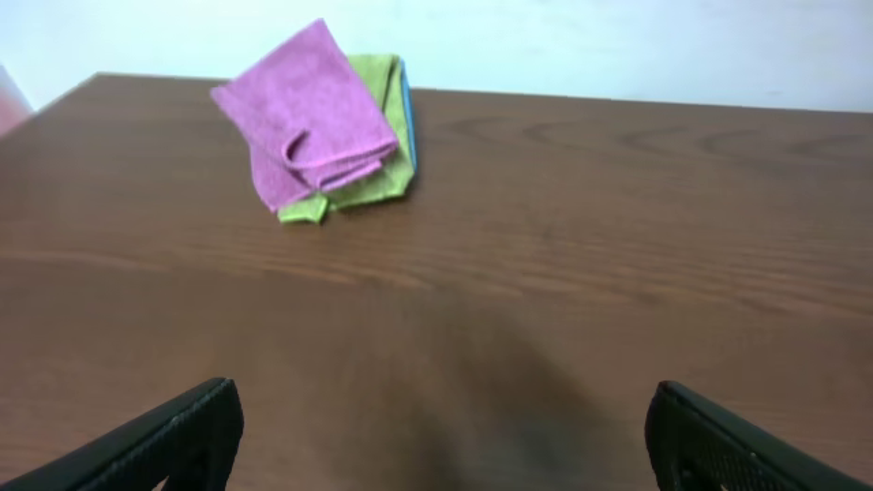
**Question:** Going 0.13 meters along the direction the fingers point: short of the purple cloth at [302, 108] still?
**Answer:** Yes.

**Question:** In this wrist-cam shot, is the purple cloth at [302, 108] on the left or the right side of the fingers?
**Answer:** I'm going with left.

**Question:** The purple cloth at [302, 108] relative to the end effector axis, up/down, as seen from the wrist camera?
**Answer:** About 0.012 meters up.

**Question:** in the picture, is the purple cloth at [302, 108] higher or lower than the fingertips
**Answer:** The purple cloth at [302, 108] is higher in the picture.

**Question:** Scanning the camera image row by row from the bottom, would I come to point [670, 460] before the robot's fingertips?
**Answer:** Yes.

